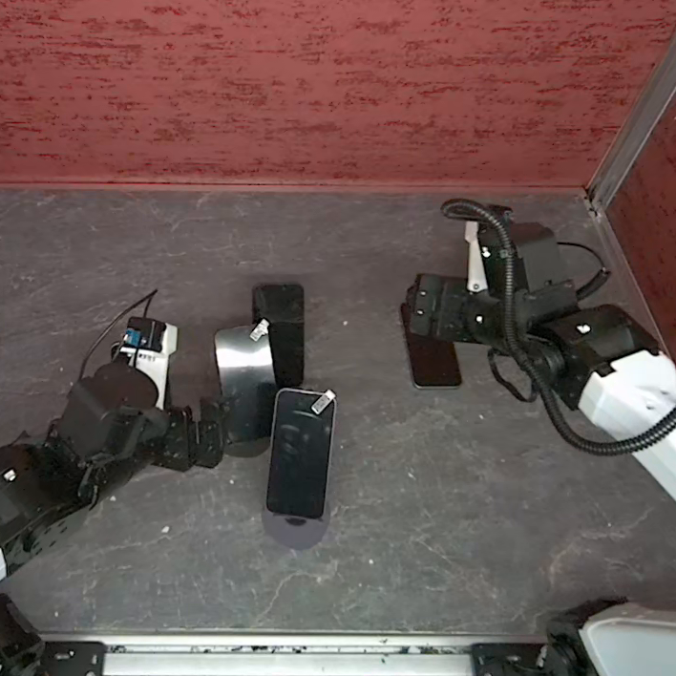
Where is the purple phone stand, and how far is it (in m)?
(297, 531), 0.860 m
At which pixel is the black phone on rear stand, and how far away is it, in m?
(284, 307), 0.938 m
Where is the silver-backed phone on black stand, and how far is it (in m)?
(244, 364), 0.891 m
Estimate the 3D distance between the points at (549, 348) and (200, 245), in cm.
67.7
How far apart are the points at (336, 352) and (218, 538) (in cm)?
31.7
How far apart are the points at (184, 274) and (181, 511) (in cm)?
38.1
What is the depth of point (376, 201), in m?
1.220
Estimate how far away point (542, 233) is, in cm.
60.4
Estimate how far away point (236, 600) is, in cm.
81.2
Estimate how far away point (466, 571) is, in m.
0.836
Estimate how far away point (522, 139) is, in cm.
118.3
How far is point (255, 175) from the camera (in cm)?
125.1
